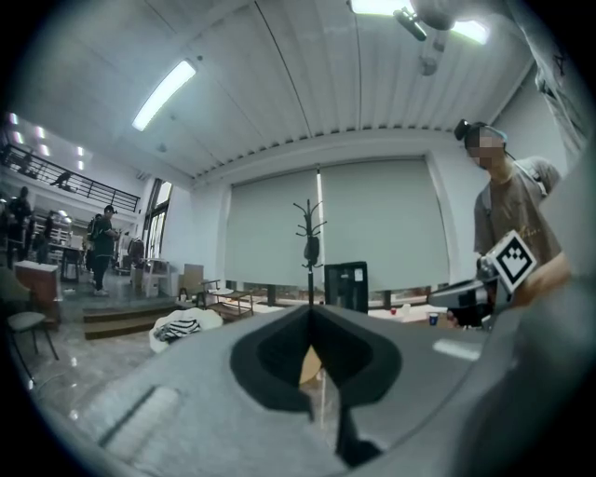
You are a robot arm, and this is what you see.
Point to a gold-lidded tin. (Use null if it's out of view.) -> null
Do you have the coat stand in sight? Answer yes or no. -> Yes
